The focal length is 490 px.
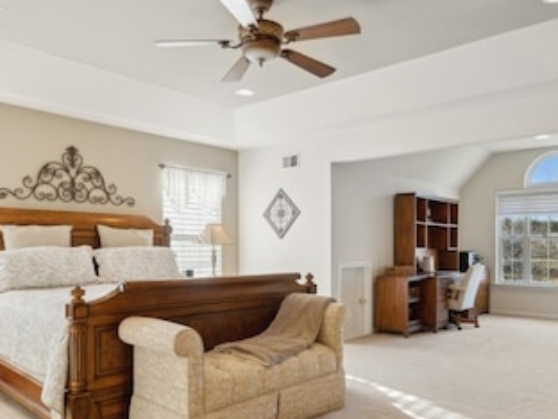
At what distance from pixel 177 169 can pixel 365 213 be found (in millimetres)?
2491

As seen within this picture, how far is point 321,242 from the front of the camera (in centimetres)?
597

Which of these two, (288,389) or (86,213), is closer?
(288,389)

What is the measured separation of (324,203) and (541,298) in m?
4.52

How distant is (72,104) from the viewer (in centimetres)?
489

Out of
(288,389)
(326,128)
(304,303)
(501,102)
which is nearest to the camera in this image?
(288,389)

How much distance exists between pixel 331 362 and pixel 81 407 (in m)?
1.63

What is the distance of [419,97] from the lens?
477 centimetres

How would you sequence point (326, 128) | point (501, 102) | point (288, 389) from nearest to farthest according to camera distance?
point (288, 389)
point (501, 102)
point (326, 128)

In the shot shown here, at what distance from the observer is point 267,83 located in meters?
5.20

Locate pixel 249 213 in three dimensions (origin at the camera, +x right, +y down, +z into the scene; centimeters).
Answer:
(-39, 10, 675)

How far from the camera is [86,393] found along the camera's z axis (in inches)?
105

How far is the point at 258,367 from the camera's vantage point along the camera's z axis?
285cm

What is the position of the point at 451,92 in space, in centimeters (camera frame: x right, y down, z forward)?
(156, -102, 455)

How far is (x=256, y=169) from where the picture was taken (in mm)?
6732

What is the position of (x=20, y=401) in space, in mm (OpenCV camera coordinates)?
(-1767, 1329, 3264)

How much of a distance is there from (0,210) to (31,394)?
2145 millimetres

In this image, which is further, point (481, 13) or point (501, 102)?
point (501, 102)

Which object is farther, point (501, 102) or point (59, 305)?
point (501, 102)

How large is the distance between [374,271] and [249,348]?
3886 mm

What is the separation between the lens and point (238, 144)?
655 cm

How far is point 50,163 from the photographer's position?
16.7ft

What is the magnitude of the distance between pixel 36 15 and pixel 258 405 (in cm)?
315
